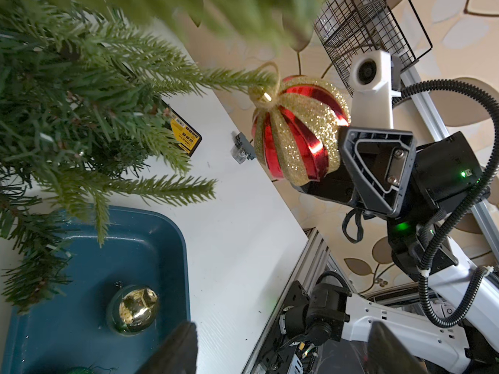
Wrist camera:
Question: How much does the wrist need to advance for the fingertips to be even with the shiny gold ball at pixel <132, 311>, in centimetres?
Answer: 14.6 cm

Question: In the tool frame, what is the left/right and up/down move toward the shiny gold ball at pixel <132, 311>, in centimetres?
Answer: left by 18.3 cm, down by 16.6 cm

